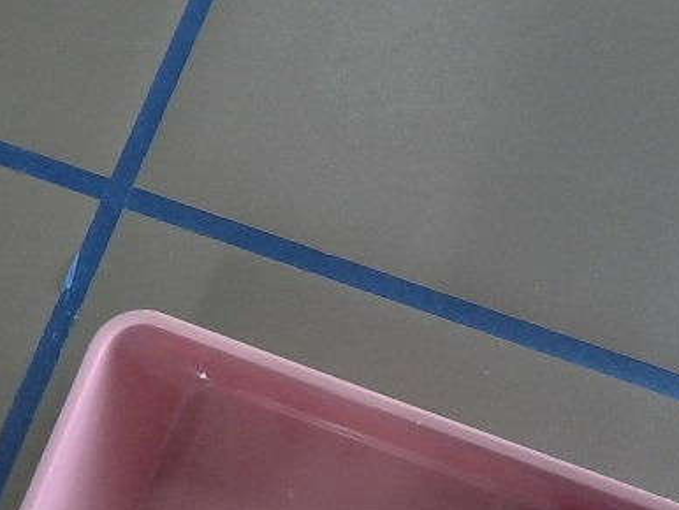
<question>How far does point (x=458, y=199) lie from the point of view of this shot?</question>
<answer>Roughly 35 centimetres.</answer>
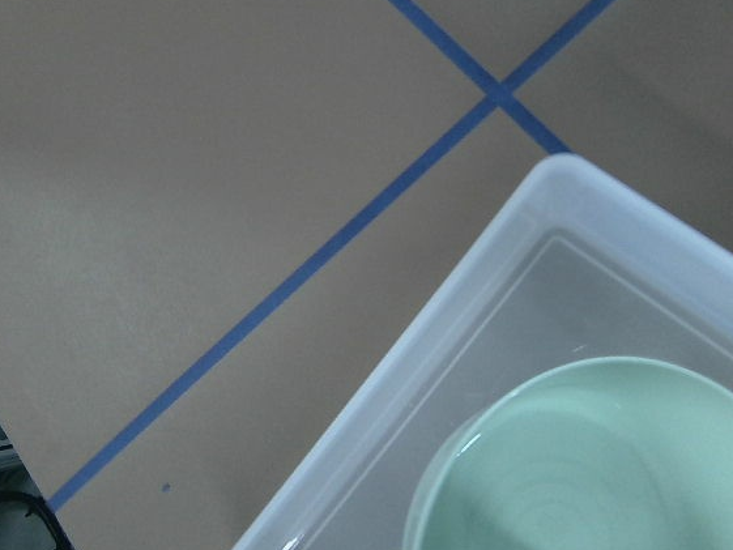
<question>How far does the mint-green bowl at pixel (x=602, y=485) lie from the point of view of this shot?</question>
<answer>Roughly 21 centimetres.</answer>
